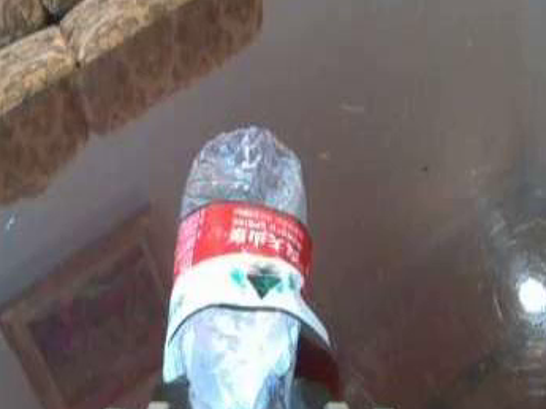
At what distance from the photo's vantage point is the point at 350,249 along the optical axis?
12.84 inches

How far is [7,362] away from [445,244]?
30.0 cm

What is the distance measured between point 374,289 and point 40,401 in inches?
8.40

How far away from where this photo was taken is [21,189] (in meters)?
0.566

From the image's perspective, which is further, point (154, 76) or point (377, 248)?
point (154, 76)

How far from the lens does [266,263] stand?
22.9 cm

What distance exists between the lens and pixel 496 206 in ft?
1.032

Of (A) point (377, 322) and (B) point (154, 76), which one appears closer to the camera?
(A) point (377, 322)

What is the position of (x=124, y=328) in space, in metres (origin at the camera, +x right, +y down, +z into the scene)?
(-0.101, 0.063, 0.337)

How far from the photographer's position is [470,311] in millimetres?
268

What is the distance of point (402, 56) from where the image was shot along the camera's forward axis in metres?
0.490

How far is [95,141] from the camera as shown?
23.30 inches

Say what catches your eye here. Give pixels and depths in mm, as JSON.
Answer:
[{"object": "table", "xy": [516, 130], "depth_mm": 359}, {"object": "bottle", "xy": [239, 263], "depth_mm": 226}]

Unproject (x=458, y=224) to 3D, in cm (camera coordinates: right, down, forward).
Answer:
(10.5, 0.9, 31.4)

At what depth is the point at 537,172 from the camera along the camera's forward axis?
32.6 cm

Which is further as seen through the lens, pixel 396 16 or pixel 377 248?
pixel 396 16

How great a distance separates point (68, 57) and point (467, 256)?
1.124m

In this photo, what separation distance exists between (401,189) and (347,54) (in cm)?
20.5
